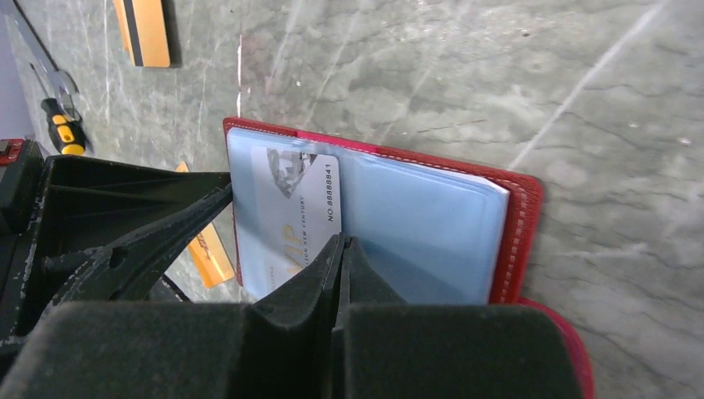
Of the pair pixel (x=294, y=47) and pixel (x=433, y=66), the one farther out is pixel (x=294, y=47).
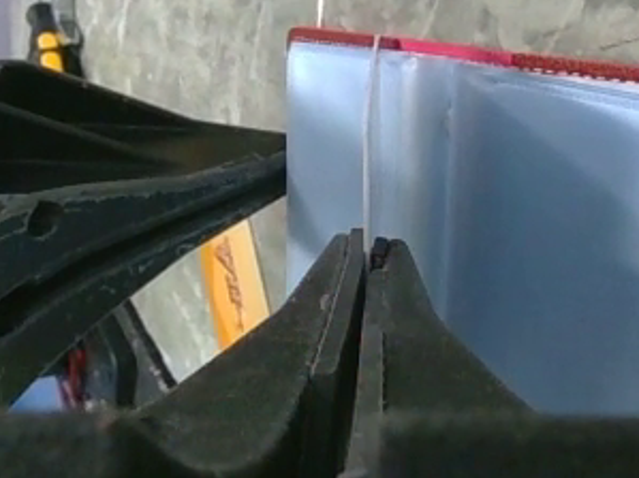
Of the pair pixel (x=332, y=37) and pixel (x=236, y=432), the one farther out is pixel (x=332, y=37).
